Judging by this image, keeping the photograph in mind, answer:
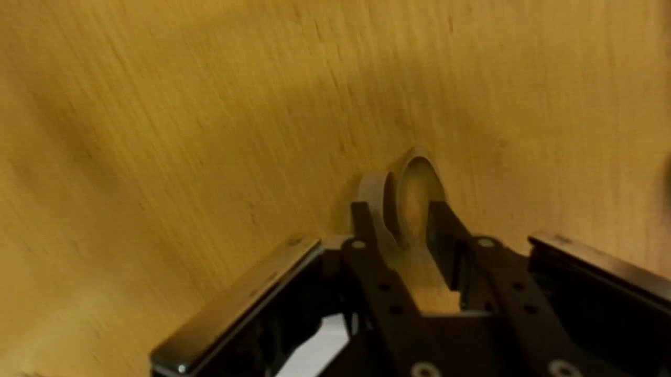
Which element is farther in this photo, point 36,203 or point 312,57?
point 36,203

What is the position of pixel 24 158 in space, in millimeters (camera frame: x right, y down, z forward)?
(-199, -20, 247)

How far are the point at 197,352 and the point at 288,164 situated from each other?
13.7 cm

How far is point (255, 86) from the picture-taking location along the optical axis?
0.632 ft

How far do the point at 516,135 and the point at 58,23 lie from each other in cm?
23.6

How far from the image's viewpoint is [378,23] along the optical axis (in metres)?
0.167

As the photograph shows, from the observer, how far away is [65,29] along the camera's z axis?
0.657ft

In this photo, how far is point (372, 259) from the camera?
0.371 ft

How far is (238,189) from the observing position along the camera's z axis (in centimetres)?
22.4

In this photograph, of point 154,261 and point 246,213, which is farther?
point 154,261

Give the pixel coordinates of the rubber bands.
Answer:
(374, 190)

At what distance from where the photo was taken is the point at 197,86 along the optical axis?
0.199 m

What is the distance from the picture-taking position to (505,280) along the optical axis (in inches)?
3.87

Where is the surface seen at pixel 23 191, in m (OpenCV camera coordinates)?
(-0.211, 0.002, 0.261)

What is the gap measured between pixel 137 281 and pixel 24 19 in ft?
0.582

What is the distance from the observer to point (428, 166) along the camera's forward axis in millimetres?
193

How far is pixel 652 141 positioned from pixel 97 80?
0.895 ft

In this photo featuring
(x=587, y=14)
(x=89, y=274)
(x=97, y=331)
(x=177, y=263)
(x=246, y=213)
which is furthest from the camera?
(x=97, y=331)
